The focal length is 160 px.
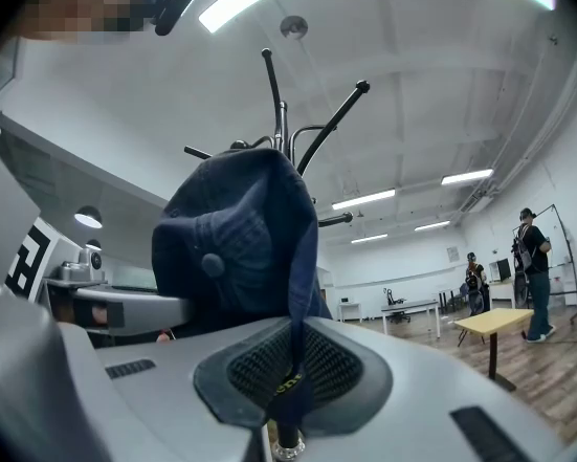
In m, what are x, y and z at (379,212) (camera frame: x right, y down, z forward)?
(2.675, -0.587, 4.244)

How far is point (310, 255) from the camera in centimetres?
10.7

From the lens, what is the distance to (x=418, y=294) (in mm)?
3906

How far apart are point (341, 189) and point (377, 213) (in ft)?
5.21

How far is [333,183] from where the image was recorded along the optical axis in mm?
3465

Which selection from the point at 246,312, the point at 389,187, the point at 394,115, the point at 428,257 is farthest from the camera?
the point at 428,257

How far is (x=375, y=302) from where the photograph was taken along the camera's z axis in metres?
4.72

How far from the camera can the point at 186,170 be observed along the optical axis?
1.90 metres

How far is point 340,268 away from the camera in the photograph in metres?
5.62

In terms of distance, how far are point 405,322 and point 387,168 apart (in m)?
4.48

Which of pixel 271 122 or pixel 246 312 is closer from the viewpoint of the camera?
pixel 246 312

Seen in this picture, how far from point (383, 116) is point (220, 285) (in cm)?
307.2

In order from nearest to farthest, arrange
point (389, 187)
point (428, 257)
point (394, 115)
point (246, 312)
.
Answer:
point (246, 312) → point (394, 115) → point (389, 187) → point (428, 257)

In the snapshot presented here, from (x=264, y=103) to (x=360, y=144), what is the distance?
174.7 cm

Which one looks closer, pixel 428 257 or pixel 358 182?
pixel 358 182

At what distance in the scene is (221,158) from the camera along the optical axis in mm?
127

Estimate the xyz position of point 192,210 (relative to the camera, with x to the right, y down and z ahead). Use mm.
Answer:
(-83, -19, 126)

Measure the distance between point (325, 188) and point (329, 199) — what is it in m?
0.46

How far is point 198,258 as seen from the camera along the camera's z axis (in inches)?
4.50

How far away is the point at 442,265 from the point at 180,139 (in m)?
7.19

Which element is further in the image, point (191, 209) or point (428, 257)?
point (428, 257)

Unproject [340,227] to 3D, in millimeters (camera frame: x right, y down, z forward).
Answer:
(1761, -118, 5150)

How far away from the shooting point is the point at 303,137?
2.51 metres
